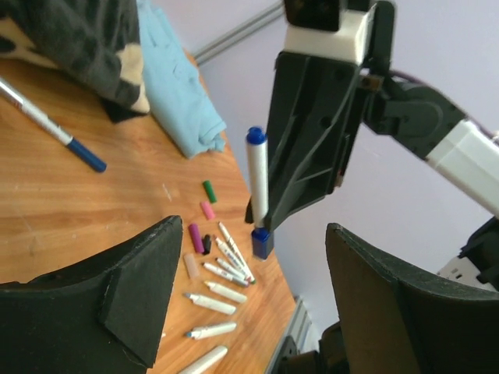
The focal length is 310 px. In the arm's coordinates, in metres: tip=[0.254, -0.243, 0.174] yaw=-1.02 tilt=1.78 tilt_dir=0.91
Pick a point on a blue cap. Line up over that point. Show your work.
Blue cap: at (255, 136)
Where the gripper would land: (20, 337)
Error right in the picture: about -0.035 m, after correcting for the viewing angle (in raw pixels, the point is right of the landing spot)
Error up in the picture: about 0.016 m
Picture right, in the arm's axes = (cos(yaw), sin(yaw)) = (cos(-1.02), sin(-1.02)) = (0.523, -0.852)
Picture up, in the arm's axes = (-sin(yaw), cos(yaw)) = (0.852, 0.523)
Move = error right * picture right + error up * picture up = -0.035 * (0.523, -0.852) + 0.016 * (0.852, 0.523) = (-0.005, 0.038) m
New position = tip + move = (0.254, -0.243) + (-0.005, 0.038) = (0.249, -0.205) m
Length of the move = sqrt((-0.005)^2 + 0.038^2) = 0.038 m
Lined up before moving (within 0.02 m)? 0.038 >= 0.02, so no
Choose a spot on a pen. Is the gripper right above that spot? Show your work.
Pen: at (11, 93)
Where the gripper would land: (20, 337)
Error right in the picture: about -0.137 m
Error up in the picture: about 0.128 m
Picture right, in the arm's axes = (cos(yaw), sin(yaw)) = (cos(-1.02), sin(-1.02)) = (0.523, -0.852)
Picture up, in the arm's axes = (-sin(yaw), cos(yaw)) = (0.852, 0.523)
Move = error right * picture right + error up * picture up = -0.137 * (0.523, -0.852) + 0.128 * (0.852, 0.523) = (0.037, 0.184) m
New position = tip + move = (0.254, -0.243) + (0.037, 0.184) = (0.291, -0.059) m
Length of the move = sqrt(0.037^2 + 0.184^2) = 0.188 m
Lined up (within 0.02 m)? 0.188 >= 0.02, so no
